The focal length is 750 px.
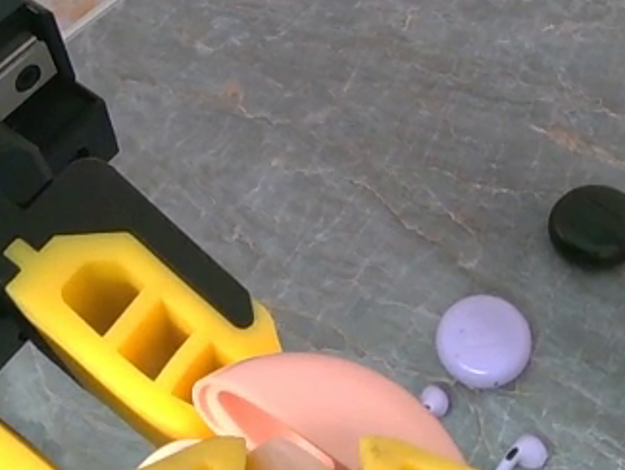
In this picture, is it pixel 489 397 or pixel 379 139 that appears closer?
pixel 489 397

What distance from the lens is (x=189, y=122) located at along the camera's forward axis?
55.4 centimetres

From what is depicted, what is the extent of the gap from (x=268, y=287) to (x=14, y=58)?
0.34m

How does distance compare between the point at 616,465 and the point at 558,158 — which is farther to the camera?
the point at 558,158

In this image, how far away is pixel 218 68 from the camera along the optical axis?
57.4cm

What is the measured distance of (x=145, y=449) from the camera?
43.7 centimetres

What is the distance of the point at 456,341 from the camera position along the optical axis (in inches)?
15.62

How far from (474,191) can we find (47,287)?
372 mm

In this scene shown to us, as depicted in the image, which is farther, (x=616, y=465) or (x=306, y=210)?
(x=306, y=210)

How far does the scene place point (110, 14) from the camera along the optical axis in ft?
2.11

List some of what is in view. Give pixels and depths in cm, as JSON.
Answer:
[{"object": "black disc", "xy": [593, 228], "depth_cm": 40.5}, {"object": "lilac disc", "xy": [483, 341], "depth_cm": 39.3}]

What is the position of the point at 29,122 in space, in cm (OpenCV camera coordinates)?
(-5.6, -2.2, 14.8)

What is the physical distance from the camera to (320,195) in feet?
1.60

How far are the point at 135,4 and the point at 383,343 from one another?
388 mm

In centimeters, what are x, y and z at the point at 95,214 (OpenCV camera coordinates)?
(-3.5, -0.3, 12.1)

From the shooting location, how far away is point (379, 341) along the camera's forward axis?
1.407 feet

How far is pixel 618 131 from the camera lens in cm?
45.2

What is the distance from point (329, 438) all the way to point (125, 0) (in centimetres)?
62.0
